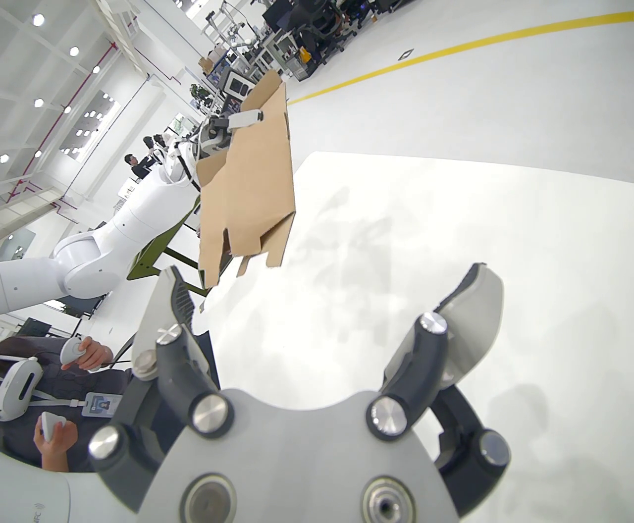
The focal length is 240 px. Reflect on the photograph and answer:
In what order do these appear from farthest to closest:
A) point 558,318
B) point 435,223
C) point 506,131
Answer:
point 506,131
point 435,223
point 558,318

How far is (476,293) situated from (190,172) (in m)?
0.41

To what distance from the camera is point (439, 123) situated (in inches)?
52.75

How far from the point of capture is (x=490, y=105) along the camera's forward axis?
1146 mm

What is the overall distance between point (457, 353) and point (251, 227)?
209 mm

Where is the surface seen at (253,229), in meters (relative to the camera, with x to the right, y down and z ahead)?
(-0.058, -0.018, 0.243)

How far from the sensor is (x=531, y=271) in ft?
0.75

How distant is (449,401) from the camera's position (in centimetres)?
7.4

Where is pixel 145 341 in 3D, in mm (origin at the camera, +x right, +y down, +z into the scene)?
(-58, 34, 80)

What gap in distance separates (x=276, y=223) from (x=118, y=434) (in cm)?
18.9

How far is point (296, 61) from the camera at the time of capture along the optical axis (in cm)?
303.3

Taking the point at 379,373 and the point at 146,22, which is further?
the point at 146,22

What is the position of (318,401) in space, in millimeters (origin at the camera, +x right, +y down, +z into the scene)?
(12, 220, 323)

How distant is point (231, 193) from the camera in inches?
10.56

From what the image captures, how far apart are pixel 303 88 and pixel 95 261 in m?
3.66

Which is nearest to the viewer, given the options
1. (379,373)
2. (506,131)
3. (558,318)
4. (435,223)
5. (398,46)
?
(558,318)

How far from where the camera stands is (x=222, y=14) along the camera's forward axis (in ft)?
13.66

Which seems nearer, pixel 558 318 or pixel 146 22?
pixel 558 318

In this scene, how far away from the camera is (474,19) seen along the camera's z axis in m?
1.62

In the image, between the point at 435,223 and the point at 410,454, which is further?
the point at 435,223

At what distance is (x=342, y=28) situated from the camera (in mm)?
2787

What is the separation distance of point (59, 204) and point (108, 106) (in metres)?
2.55

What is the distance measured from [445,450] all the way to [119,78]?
312.72 inches
